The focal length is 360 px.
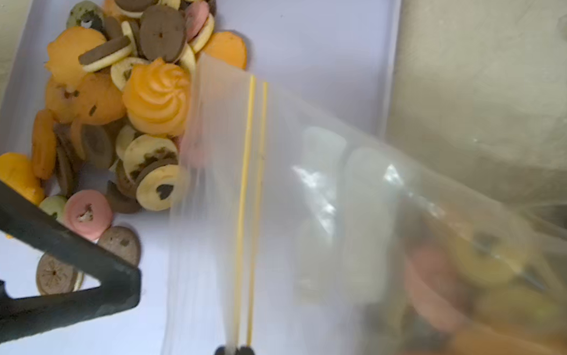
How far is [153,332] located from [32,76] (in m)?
0.207

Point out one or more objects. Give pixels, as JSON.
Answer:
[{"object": "ziploc bag", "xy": [330, 233]}]

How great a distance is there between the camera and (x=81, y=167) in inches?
8.86

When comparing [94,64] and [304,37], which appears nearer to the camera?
[94,64]

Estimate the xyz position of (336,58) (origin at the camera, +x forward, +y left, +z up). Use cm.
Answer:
(20.1, -2.7, 6.0)

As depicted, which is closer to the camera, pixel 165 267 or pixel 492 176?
pixel 492 176

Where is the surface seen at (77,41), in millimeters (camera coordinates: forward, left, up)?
(205, 128, 79)

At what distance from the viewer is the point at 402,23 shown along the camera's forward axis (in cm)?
19.9

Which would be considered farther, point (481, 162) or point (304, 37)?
point (304, 37)

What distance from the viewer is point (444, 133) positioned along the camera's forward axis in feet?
0.606

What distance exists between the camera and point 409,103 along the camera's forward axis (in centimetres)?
19.1

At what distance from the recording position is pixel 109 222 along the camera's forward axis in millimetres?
215

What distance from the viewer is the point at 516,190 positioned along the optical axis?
6.86 inches

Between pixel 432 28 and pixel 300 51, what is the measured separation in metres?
0.067

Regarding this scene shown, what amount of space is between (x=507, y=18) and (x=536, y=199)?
81 millimetres

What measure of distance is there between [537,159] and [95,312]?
0.636 ft

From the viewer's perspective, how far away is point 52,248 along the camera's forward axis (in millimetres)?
123

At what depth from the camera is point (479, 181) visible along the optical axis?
0.583ft
